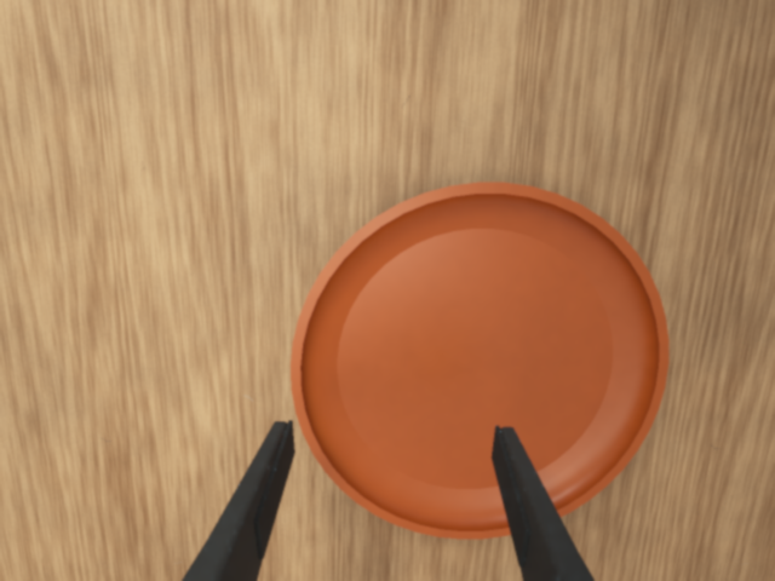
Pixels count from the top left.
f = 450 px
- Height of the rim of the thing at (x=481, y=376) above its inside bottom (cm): 0.9
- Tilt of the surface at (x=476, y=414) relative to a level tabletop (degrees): 0
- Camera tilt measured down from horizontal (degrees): 77
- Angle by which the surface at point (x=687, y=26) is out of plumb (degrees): 90
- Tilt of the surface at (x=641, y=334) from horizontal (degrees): 33
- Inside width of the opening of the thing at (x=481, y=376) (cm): 12.8
